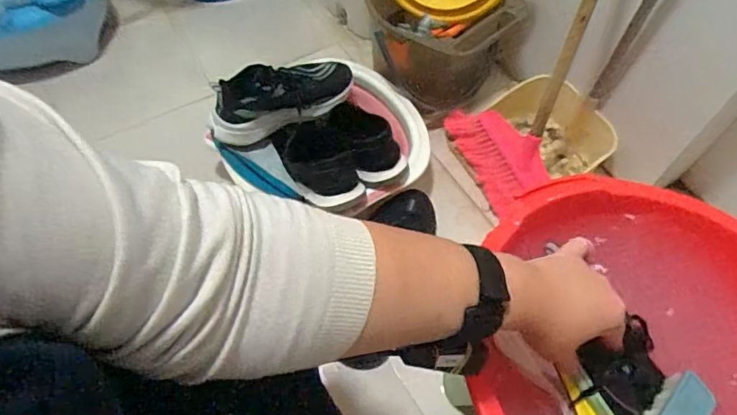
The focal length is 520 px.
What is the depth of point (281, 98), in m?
0.860
